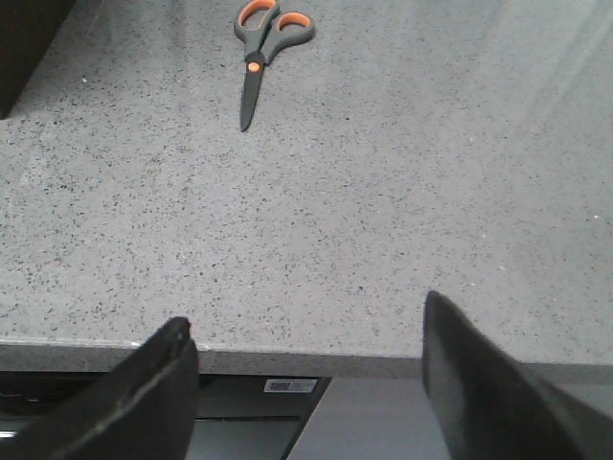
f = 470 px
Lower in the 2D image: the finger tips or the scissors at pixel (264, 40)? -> the finger tips
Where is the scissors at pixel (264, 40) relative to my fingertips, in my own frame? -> left: 4 cm, up: 7 cm, forward: 40 cm
